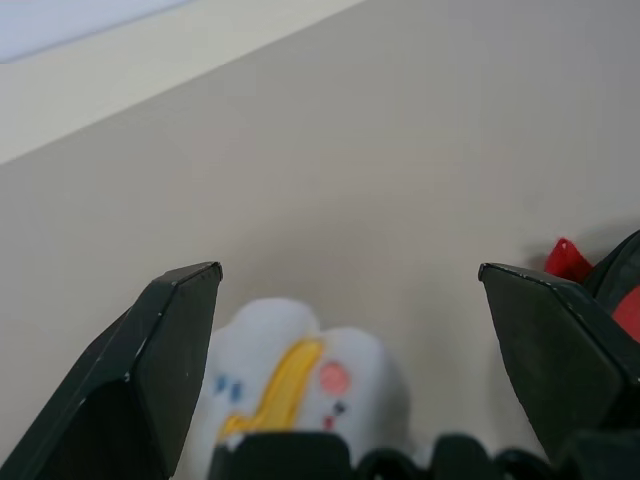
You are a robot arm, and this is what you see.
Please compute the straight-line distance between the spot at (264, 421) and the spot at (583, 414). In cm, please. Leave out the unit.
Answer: 7.4
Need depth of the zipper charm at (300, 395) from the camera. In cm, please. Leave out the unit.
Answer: 10.7
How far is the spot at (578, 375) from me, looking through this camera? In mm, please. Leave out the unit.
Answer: 65
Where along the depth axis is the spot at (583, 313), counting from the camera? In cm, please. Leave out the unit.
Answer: 6.8
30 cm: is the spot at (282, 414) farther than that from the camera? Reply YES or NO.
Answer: NO.
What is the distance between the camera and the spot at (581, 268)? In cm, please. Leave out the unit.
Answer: 14.5
